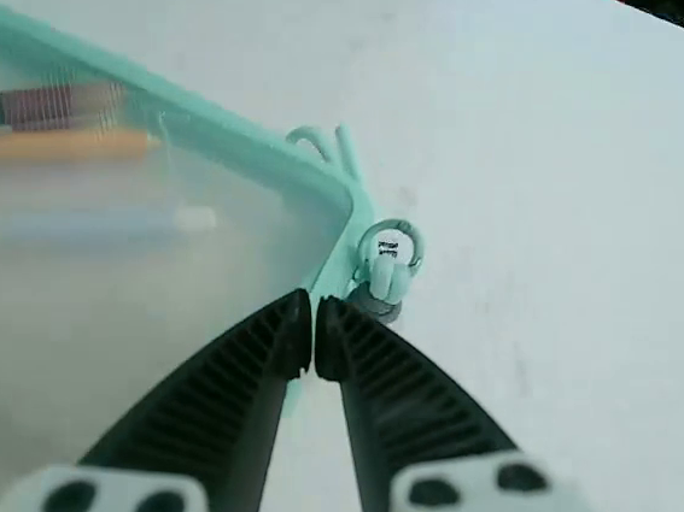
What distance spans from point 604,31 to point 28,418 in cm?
44.2

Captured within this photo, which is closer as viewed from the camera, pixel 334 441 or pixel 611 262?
pixel 334 441

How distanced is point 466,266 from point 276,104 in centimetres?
12.3

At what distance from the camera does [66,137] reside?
0.23 m

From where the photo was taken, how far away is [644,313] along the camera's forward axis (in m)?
0.27

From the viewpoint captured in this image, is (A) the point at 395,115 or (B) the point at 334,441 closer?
(B) the point at 334,441

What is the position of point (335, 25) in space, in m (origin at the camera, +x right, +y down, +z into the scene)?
(-0.004, -0.135, 0.317)

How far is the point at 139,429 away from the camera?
9.0 cm

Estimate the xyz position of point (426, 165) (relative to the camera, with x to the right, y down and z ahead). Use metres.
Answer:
(0.044, -0.047, 0.282)

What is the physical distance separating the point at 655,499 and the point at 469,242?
13.1 cm

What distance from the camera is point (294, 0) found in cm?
31.7

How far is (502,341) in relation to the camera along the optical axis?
9.45 inches

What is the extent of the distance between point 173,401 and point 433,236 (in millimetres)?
181

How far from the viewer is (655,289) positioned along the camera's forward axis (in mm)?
285

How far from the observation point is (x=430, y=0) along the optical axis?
14.18 inches

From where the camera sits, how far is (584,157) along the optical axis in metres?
0.33

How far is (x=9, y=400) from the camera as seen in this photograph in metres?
0.17

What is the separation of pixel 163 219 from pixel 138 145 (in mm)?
40

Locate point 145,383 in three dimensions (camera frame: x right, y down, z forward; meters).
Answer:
(-0.067, 0.044, 0.189)

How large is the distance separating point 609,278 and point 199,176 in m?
0.21
